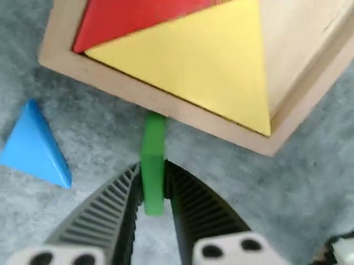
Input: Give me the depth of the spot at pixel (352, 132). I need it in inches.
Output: 5.7
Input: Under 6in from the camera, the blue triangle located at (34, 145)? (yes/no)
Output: yes
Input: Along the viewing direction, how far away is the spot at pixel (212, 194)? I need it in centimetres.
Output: 9.8
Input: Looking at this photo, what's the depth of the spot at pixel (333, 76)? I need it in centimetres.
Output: 11.1
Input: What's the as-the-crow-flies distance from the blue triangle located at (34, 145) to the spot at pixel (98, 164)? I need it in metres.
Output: 0.031
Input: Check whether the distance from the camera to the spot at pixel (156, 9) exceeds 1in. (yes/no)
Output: yes
